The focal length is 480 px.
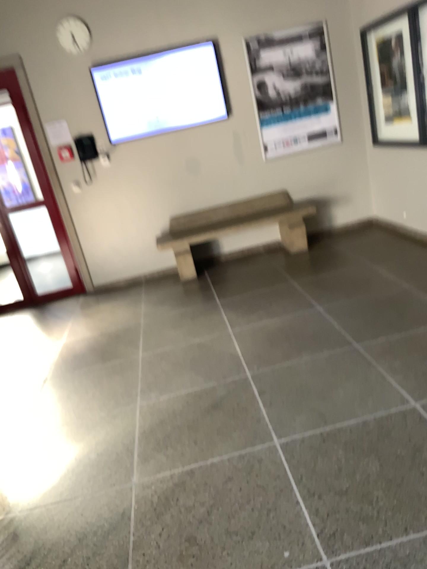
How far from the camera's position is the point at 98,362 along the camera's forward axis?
351cm

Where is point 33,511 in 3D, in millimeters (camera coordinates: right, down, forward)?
(-821, 1037, 2172)

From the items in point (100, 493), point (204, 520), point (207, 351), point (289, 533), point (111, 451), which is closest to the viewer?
point (289, 533)

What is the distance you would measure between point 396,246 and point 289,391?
98.4 inches

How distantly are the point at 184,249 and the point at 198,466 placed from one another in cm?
299

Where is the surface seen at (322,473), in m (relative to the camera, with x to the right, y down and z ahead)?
(0.45, 0.79, 1.99)

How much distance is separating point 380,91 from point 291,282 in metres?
2.06

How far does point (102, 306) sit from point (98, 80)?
7.31 ft

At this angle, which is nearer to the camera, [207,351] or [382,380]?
[382,380]

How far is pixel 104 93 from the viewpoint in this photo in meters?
4.73

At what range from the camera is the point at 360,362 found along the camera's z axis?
2.72 meters

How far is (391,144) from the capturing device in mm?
4574

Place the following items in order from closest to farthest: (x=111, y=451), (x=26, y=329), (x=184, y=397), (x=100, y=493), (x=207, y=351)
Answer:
(x=100, y=493)
(x=111, y=451)
(x=184, y=397)
(x=207, y=351)
(x=26, y=329)

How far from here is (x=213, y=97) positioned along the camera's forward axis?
16.3ft

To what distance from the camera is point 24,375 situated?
11.7ft

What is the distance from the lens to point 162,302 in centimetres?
448

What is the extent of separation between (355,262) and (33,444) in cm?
302

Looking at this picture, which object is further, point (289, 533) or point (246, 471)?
point (246, 471)

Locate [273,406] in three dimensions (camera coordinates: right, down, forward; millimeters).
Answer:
(309, 647, 2500)

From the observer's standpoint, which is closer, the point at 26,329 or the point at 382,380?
the point at 382,380

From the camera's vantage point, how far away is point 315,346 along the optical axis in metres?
3.00

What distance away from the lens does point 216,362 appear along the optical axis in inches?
122

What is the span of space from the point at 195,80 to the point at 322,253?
2.17m
